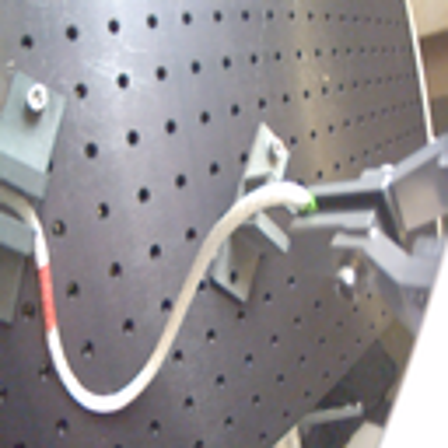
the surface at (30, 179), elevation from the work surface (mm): 27
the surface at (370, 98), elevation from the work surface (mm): 0
